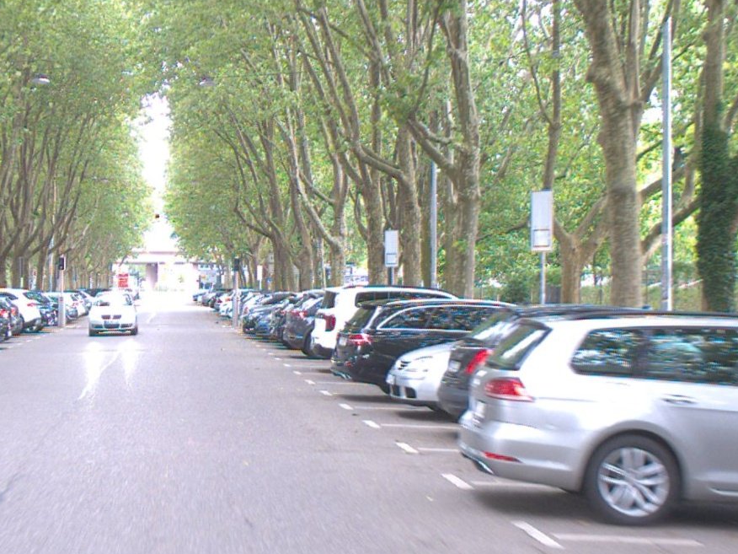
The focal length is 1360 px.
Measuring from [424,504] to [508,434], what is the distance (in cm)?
85

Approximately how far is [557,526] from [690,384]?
1.36 metres

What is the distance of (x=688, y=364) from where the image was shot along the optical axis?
986 cm

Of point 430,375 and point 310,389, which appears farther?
point 310,389

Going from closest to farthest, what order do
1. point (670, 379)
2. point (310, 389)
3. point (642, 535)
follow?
1. point (642, 535)
2. point (670, 379)
3. point (310, 389)

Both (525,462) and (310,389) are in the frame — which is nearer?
(525,462)

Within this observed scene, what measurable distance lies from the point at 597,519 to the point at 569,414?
74 centimetres

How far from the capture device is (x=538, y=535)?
913cm

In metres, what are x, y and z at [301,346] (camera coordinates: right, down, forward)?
(-1.60, 1.56, 32.16)

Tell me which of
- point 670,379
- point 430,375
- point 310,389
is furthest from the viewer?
point 310,389

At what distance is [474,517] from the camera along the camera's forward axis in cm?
956

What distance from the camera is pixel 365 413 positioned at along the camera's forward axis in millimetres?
17811

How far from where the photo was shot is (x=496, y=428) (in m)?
9.92

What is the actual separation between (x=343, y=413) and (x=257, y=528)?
878cm

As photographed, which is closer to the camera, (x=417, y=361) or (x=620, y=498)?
(x=620, y=498)

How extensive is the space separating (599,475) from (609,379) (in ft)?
2.11

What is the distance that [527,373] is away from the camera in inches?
386

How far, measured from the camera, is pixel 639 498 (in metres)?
9.74

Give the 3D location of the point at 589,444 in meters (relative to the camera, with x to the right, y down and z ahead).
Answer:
(1.52, 1.11, 9.67)

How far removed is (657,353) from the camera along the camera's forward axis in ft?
32.6

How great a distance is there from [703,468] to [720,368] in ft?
5.86

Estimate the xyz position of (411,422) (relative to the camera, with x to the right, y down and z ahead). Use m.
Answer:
(0.51, 1.69, 16.68)

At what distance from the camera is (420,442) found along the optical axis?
14553 mm
